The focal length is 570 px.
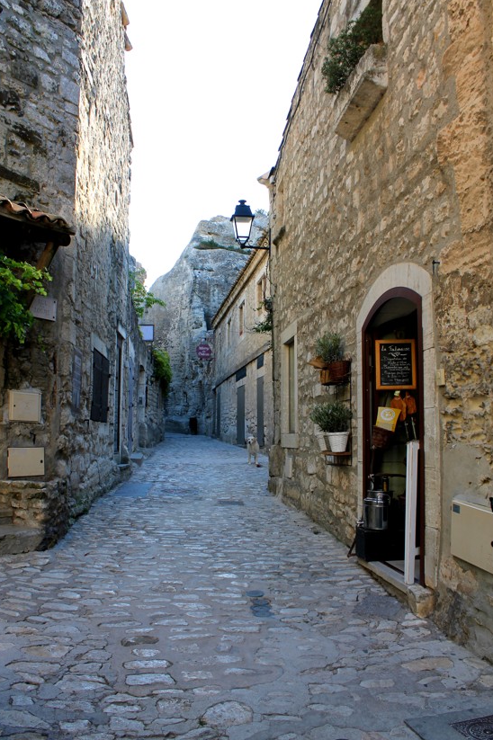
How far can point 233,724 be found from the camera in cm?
229

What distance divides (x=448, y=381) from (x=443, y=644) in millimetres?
1430

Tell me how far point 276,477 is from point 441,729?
679 centimetres

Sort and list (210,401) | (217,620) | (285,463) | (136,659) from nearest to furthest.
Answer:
(136,659), (217,620), (285,463), (210,401)

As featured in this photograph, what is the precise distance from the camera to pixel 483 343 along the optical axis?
298cm

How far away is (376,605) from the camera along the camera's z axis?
12.3ft

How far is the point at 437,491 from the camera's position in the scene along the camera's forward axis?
3.42m

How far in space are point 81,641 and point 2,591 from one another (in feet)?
3.61

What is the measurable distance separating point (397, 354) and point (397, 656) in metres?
2.26

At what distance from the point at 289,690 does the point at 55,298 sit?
4.19 m

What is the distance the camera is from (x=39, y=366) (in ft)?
17.7

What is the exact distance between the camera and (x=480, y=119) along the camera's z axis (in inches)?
120

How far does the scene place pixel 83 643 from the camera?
309 centimetres

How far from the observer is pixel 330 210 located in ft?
20.0

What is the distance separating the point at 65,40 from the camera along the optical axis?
235 inches

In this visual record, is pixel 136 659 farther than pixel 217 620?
No

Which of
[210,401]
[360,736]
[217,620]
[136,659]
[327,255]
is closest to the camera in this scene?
[360,736]

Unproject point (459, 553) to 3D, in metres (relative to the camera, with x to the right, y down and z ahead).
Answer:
(1.15, 0.99, 3.11)

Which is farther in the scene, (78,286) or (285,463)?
(285,463)

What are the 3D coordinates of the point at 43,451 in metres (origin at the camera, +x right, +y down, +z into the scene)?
(-1.89, 0.76, 5.33)

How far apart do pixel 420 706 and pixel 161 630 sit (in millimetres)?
1504

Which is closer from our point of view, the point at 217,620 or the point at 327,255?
the point at 217,620

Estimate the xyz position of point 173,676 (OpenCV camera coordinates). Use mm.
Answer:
(-346, 1448, 2709)
